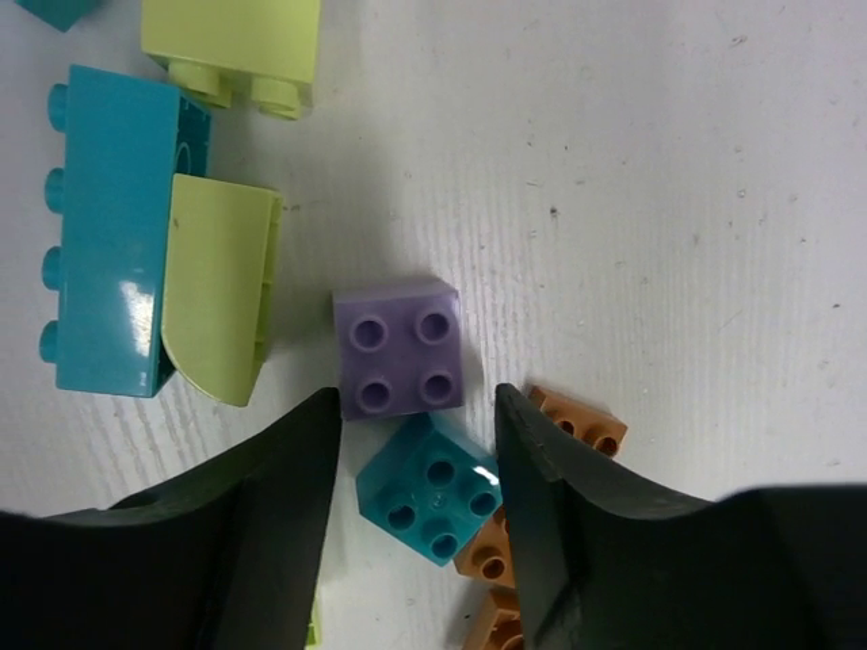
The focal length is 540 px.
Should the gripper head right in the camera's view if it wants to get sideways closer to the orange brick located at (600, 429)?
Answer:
Yes
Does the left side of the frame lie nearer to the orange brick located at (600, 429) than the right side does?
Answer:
No
